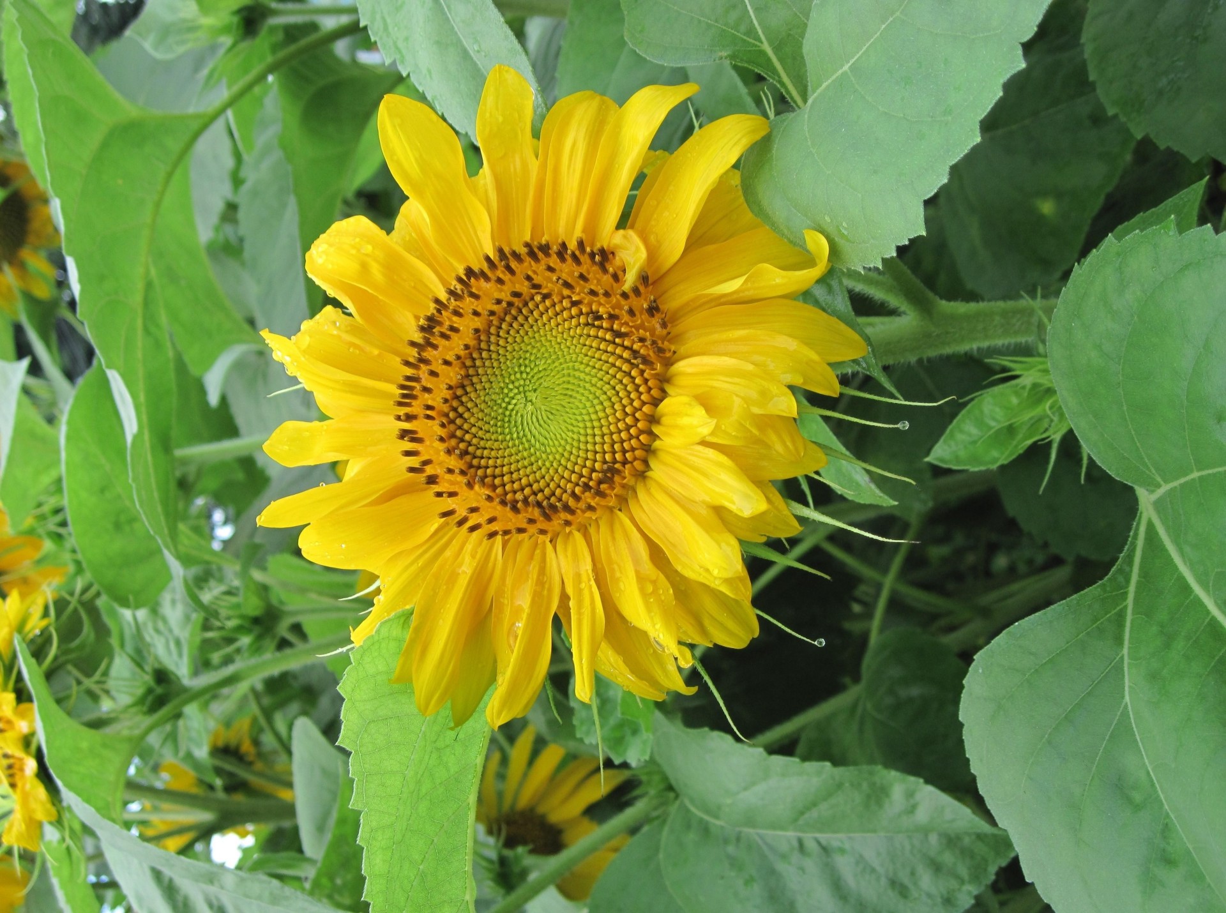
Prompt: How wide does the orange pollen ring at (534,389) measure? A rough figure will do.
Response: ~3 inches.

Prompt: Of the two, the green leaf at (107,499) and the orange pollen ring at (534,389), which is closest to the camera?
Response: The orange pollen ring.

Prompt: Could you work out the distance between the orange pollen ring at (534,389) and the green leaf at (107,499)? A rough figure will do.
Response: ~8 inches.

